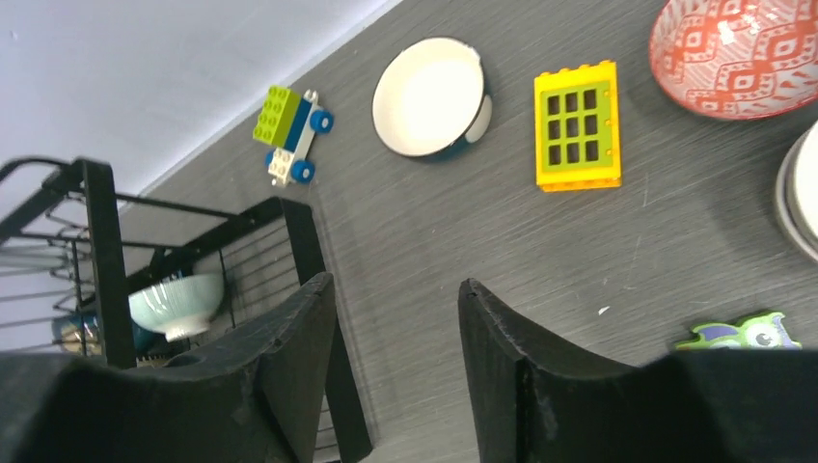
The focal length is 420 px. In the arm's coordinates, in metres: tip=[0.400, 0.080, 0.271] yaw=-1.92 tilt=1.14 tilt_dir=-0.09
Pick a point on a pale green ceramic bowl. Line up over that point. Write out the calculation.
Pale green ceramic bowl: pixel (175, 308)
Where the gripper would land: (538, 306)
Error right in the image ≈ -0.372 m
Error up in the image ≈ 0.002 m
Image right, in the arm's axes = (cos(yaw), sin(yaw)) = (cos(-1.92), sin(-1.92)) = (-0.342, -0.940)
Image up, in the arm's axes = (-sin(yaw), cos(yaw)) = (0.940, -0.342)
Move = error right × image right + error up × image up = -0.372 × (-0.342, -0.940) + 0.002 × (0.940, -0.342) = (0.129, 0.349) m
Target = tip + move = (0.400, 0.080) + (0.129, 0.349) = (0.529, 0.429) m
Length of the move = √(0.129² + 0.349²) = 0.372 m
Lined up already (within 0.02 m)? 0.372 ≥ 0.02, so no
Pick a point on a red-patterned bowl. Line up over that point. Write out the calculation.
Red-patterned bowl: pixel (734, 47)
Where the gripper would land: (538, 306)
Error right in the image ≈ 0.162 m
Error up in the image ≈ 0.191 m
Image right, in the arm's axes = (cos(yaw), sin(yaw)) = (cos(-1.92), sin(-1.92)) = (-0.342, -0.940)
Image up, in the arm's axes = (-sin(yaw), cos(yaw)) = (0.940, -0.342)
Move = error right × image right + error up × image up = 0.162 × (-0.342, -0.940) + 0.191 × (0.940, -0.342) = (0.124, -0.218) m
Target = tip + move = (0.400, 0.080) + (0.124, -0.218) = (0.524, -0.138) m
Length of the move = √(0.124² + (-0.218)²) = 0.251 m
Lined up already (within 0.02 m)? 0.251 ≥ 0.02, so no
